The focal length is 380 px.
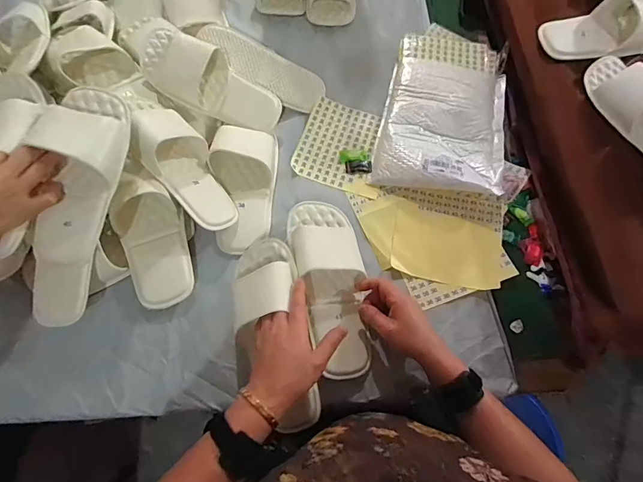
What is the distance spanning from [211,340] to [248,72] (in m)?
0.444

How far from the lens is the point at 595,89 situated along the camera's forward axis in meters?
0.601

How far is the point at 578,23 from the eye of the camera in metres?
0.640

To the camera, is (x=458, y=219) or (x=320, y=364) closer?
(x=320, y=364)

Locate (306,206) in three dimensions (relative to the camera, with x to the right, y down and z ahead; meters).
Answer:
(-0.022, -0.053, 0.585)

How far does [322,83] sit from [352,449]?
60.2 centimetres

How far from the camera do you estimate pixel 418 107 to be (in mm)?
680

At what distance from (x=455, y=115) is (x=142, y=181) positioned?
52.6cm

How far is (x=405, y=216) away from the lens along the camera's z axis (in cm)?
62.2

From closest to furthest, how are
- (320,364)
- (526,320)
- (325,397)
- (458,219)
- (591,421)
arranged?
(320,364) < (325,397) < (526,320) < (458,219) < (591,421)

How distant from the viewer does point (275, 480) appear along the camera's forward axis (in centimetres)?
32.2

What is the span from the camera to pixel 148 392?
517 millimetres

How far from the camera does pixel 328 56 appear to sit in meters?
0.754

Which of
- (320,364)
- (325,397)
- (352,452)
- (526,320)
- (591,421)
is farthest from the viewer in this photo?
(591,421)

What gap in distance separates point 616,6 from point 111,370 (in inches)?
38.83

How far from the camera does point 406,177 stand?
2.054 ft

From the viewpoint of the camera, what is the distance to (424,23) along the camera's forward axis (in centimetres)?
79.0

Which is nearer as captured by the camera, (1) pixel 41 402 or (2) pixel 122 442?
(1) pixel 41 402

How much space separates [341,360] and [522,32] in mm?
634

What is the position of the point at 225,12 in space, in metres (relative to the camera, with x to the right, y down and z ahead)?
(-0.192, -0.460, 0.768)

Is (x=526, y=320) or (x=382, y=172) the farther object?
(x=382, y=172)

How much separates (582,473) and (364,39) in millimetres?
1321

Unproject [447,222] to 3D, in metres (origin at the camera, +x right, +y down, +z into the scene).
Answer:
(0.205, -0.030, 0.622)
